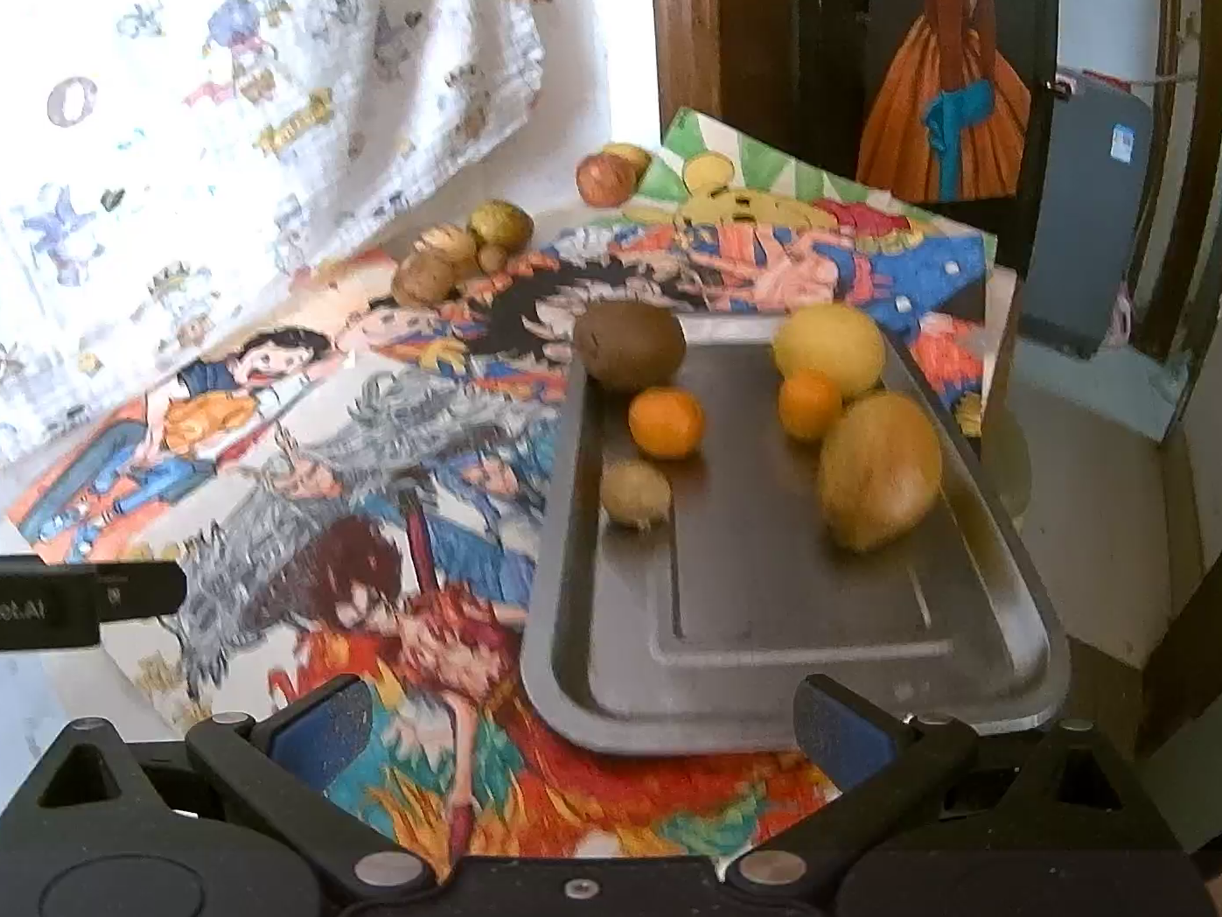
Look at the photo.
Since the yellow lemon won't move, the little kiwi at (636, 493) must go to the right in the image to meet it.
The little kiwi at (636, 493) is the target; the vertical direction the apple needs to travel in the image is down.
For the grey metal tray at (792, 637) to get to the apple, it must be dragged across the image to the left.
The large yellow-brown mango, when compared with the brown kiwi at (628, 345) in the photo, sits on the right.
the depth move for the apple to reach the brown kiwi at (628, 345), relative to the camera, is closer
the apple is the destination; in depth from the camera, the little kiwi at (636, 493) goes farther
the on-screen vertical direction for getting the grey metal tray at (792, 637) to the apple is up
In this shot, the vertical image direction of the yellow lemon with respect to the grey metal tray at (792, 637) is up.
